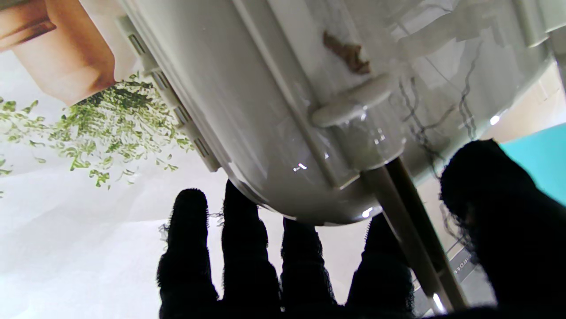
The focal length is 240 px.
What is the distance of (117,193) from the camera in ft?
0.912

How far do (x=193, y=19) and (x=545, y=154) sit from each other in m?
0.645

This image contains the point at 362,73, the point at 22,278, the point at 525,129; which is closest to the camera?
the point at 362,73

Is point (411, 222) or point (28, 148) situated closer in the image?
point (411, 222)

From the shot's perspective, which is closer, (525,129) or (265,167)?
(265,167)

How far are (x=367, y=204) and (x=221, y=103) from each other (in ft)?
0.180

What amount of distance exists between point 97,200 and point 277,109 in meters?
0.296

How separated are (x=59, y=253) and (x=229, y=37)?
0.323 m

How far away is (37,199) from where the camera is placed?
0.255 meters

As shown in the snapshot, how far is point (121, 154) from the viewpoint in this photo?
27.9cm

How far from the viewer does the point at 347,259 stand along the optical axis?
34.5cm

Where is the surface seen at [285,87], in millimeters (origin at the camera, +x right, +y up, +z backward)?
(1, 21, -66)

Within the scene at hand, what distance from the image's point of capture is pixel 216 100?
7.0 centimetres

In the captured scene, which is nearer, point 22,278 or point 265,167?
point 265,167

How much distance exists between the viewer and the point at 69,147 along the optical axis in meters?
0.265

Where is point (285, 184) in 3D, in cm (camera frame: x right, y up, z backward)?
(0.1, -0.7, -7.5)

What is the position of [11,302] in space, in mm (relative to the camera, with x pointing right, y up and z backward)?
(-275, -142, -239)

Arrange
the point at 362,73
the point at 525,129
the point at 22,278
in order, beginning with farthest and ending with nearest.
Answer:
the point at 525,129
the point at 22,278
the point at 362,73

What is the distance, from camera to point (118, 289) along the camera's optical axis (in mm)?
272

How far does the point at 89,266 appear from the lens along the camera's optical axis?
0.264m

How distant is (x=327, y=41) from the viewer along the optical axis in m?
0.061

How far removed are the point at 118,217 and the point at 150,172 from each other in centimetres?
6.1
